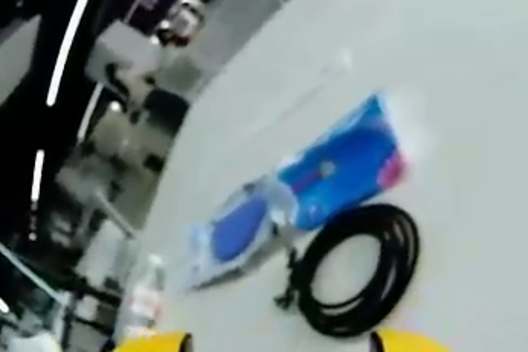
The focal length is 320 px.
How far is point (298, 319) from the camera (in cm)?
26.2
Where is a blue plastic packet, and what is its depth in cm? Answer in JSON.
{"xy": [354, 160], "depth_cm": 28.8}
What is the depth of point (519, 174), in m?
0.162
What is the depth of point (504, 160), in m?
0.176
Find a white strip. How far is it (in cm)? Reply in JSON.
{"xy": [57, 72], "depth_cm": 352.2}
